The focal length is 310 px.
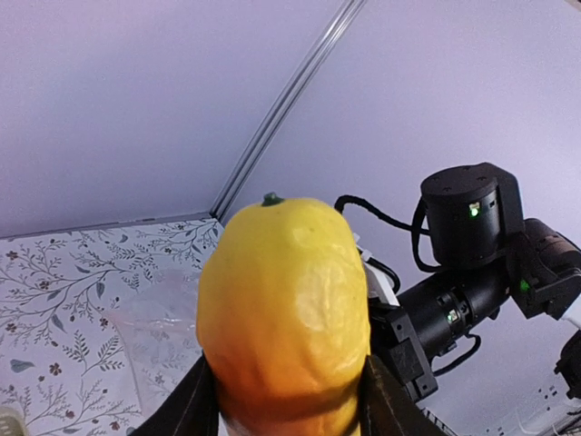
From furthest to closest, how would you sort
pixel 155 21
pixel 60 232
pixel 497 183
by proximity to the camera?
pixel 60 232 > pixel 155 21 > pixel 497 183

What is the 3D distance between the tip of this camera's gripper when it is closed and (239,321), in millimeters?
36

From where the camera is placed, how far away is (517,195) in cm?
17.6

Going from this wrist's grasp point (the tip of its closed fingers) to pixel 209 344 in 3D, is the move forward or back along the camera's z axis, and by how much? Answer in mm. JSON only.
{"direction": "back", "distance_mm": 18}

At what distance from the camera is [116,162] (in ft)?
1.544

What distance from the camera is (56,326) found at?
1.035ft

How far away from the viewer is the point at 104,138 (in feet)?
1.387

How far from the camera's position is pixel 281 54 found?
588 mm

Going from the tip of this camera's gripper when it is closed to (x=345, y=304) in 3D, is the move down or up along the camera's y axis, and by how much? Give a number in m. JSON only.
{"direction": "up", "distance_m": 0.029}

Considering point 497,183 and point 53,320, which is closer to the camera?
point 497,183

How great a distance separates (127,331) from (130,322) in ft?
0.055

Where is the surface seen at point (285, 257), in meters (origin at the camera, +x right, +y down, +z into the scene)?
(0.000, 0.010, 0.071)

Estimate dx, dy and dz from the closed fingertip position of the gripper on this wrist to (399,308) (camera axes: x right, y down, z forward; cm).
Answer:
(6.8, 0.5, 8.0)

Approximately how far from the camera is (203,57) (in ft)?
1.510

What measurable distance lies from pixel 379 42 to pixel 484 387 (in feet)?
2.667

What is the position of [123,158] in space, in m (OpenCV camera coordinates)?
(-0.285, -0.096, 0.479)

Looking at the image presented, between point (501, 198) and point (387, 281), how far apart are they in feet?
0.325

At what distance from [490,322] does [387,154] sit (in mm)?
423

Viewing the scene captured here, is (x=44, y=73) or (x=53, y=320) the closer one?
(x=44, y=73)

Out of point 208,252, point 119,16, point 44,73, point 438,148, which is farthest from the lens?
point 208,252

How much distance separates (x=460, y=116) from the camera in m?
0.525

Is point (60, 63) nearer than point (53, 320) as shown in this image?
Yes

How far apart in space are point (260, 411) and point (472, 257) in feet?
0.588

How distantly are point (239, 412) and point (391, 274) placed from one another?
16.3 cm

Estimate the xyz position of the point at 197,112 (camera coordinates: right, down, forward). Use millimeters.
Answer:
(-168, -189, 539)

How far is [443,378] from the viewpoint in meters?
0.582

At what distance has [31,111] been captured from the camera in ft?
0.968
